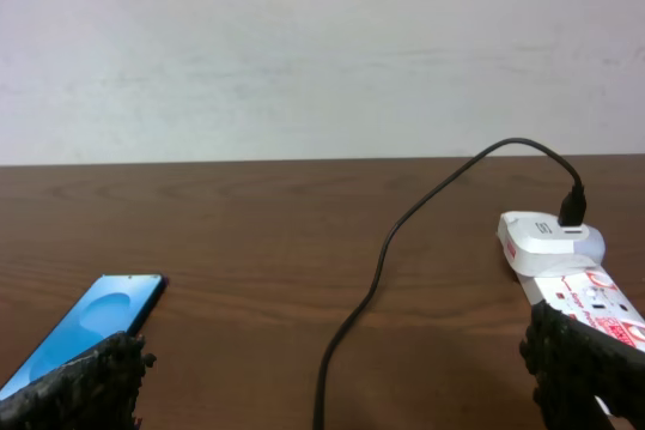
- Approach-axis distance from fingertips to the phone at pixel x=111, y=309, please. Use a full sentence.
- The fingertips would draw level with the phone at pixel x=111, y=309 after a forward move of 8.1 inches.
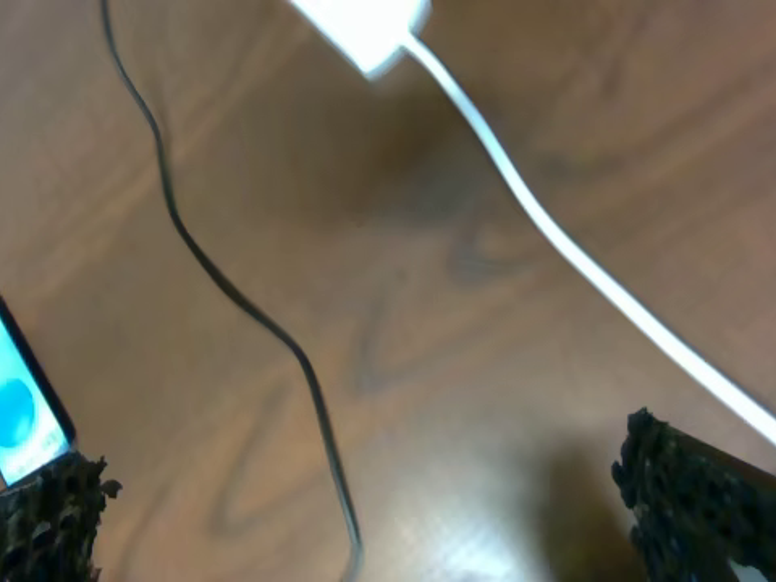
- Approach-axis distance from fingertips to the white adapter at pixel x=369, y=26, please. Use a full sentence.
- The fingertips would draw level with the white adapter at pixel x=369, y=26 after a forward move of 11.6 inches.
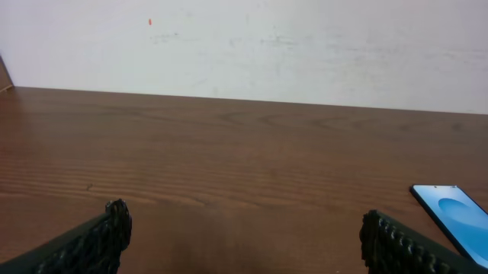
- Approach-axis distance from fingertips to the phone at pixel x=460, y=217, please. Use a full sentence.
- The fingertips would draw level with the phone at pixel x=460, y=217 after a forward move of 6.7 inches.
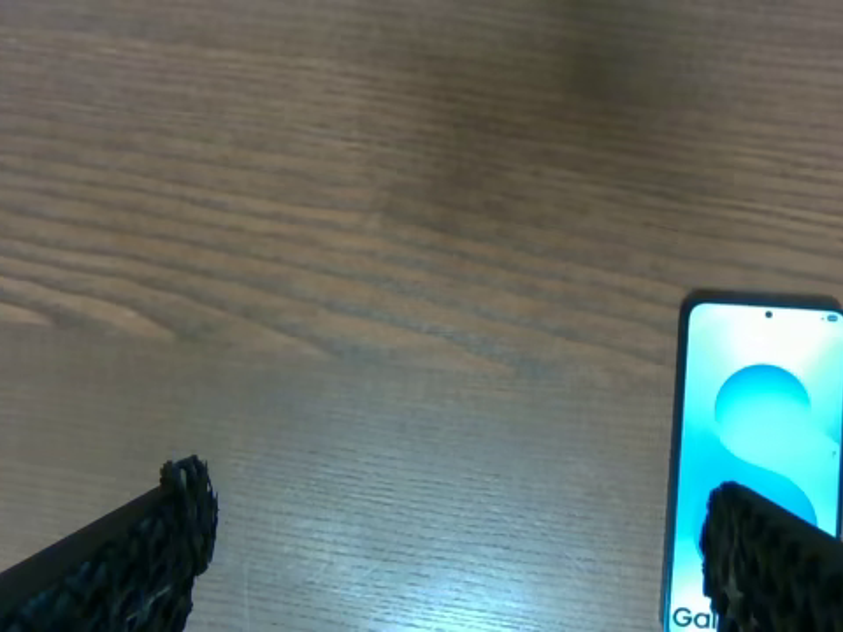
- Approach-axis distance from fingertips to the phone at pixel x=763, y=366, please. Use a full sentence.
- The fingertips would draw level with the phone at pixel x=763, y=366 after a forward move of 5.9 inches.
